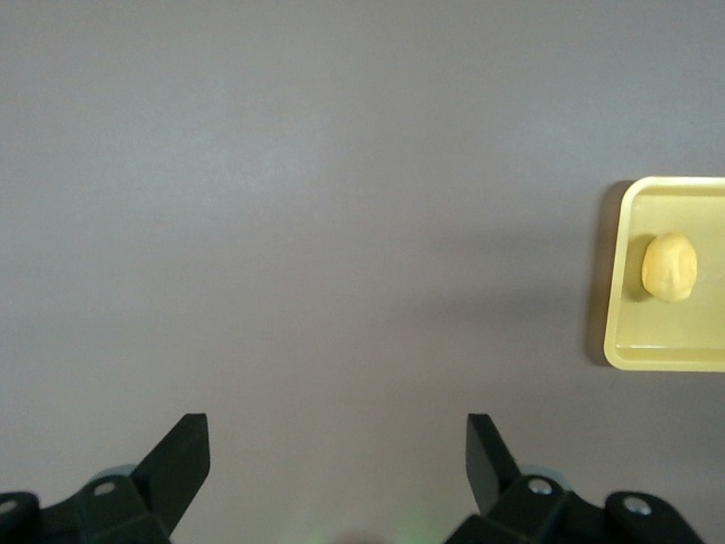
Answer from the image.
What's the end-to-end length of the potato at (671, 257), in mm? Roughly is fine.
89 mm.
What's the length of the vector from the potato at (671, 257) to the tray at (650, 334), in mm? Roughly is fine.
121 mm.
